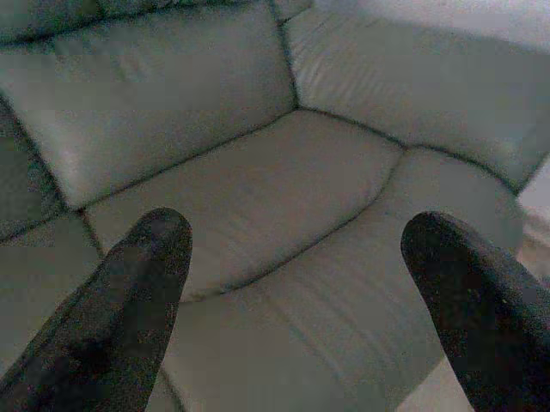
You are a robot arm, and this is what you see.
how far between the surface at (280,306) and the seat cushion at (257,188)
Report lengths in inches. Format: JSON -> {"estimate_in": 9.5}
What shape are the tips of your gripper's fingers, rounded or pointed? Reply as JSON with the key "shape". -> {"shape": "rounded"}
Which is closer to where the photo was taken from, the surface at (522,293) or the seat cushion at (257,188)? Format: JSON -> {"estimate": "surface at (522,293)"}
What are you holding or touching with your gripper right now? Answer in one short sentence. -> I don't see anything held between my gripper's fingers.
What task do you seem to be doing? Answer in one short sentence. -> The task isn't clear, as the open gripper is just pointed toward an empty sofa.
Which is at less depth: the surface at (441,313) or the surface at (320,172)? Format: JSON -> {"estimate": "surface at (441,313)"}
